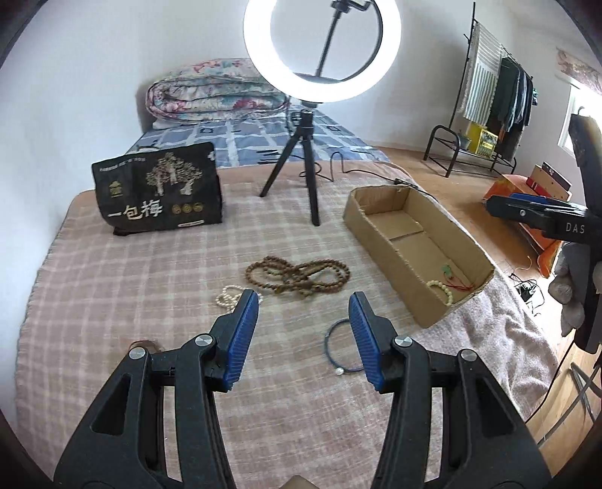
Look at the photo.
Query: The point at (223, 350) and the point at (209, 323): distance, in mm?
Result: Between the point at (223, 350) and the point at (209, 323), the distance is 212 mm.
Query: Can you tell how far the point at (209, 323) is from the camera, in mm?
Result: Seen from the camera, the point at (209, 323) lies at a depth of 255 mm.
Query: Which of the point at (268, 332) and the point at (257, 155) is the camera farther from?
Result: Between the point at (268, 332) and the point at (257, 155), the greater distance from the camera belongs to the point at (257, 155).
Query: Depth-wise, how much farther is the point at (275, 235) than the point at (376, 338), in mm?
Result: With the point at (376, 338) set to zero depth, the point at (275, 235) sits at 306 mm.
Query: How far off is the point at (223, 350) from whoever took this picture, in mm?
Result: The depth of the point at (223, 350) is 72 mm.
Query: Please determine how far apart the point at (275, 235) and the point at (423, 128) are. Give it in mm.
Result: From the point at (275, 235) to the point at (423, 128) it is 2171 mm.
